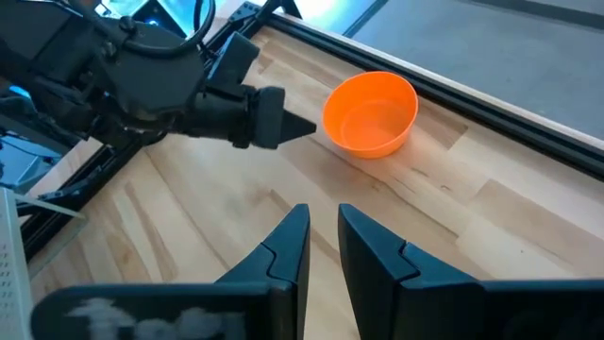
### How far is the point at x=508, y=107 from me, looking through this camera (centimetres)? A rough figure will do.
36 cm

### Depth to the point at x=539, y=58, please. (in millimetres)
1250 mm

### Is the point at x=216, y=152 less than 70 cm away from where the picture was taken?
yes

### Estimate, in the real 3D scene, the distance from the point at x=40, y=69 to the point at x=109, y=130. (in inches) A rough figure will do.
13 in

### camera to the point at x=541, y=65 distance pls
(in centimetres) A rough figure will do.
123 cm

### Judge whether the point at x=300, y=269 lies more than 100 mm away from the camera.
no

